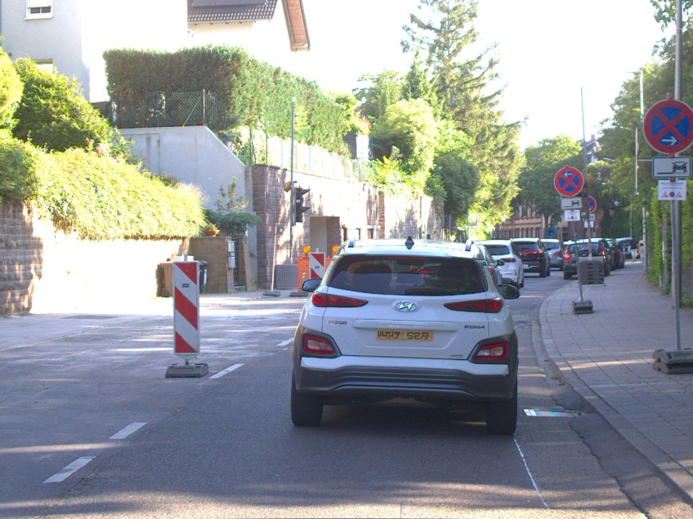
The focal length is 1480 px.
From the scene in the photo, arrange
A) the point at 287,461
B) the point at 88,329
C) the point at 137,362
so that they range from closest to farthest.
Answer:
the point at 287,461 → the point at 137,362 → the point at 88,329

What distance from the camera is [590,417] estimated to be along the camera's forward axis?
1358cm

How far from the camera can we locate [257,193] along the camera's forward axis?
4619 cm

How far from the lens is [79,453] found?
10.4 m

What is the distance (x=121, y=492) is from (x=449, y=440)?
3.46 m

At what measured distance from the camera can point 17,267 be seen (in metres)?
28.0

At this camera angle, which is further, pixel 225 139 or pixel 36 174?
pixel 225 139

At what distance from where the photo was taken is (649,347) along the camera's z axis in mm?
20230

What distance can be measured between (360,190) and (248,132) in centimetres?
1133

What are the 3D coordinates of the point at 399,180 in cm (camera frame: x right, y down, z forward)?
(239, -357, 6747)

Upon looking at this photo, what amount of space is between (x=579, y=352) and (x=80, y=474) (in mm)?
11634

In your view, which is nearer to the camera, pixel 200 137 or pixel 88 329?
pixel 88 329

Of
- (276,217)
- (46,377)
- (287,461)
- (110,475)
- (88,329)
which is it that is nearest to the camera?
(110,475)

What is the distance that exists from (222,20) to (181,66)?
66.4ft

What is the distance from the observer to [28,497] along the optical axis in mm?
8859

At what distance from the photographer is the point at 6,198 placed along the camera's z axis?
90.0 ft

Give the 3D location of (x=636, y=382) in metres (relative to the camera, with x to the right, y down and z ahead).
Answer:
(3.01, 1.27, 15.44)

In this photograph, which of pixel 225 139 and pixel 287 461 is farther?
pixel 225 139

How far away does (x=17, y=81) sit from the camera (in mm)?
37891

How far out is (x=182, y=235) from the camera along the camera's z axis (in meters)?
40.0

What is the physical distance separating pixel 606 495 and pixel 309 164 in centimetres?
4338

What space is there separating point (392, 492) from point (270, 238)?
1460 inches

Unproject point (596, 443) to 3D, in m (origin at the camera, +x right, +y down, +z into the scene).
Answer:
(1.95, 1.43, 11.62)
